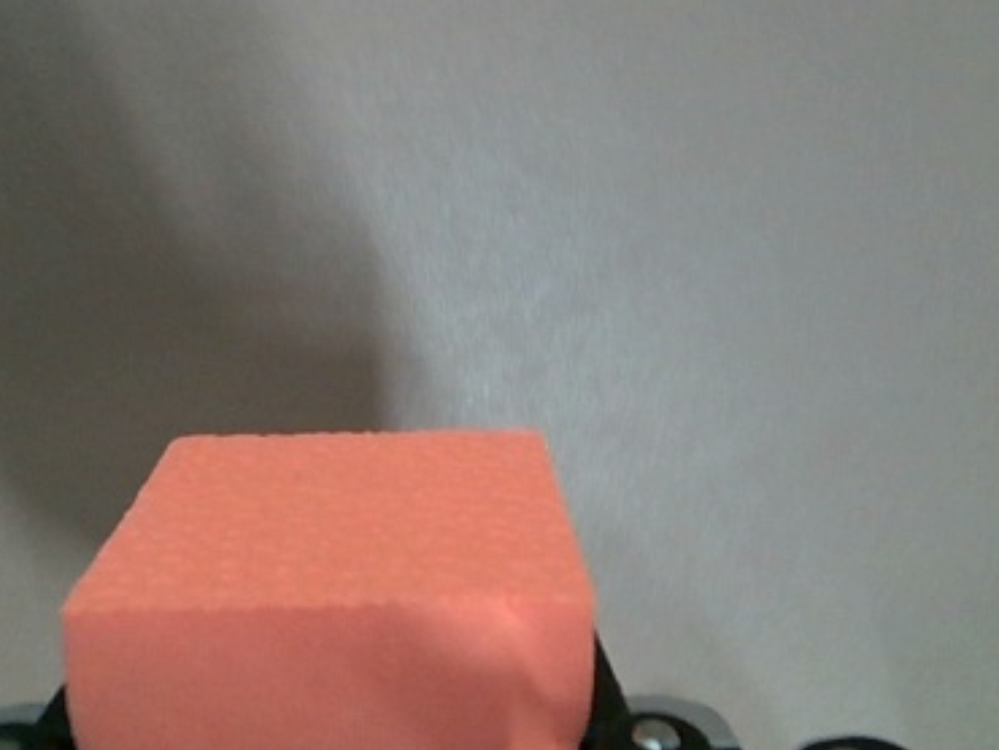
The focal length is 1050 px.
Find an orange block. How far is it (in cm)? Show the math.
Pixel: (328, 629)
Edges: (68, 665), (589, 665)
Size in the image = 589 - 68 = 521 px
Real size ~ 5.6 cm
Distance = focal length * real size / size in the image = 1050 * 5.6 / 521 = 11.3 cm
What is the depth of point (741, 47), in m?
0.223
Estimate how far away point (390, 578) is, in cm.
11.5
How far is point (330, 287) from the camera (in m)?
0.216
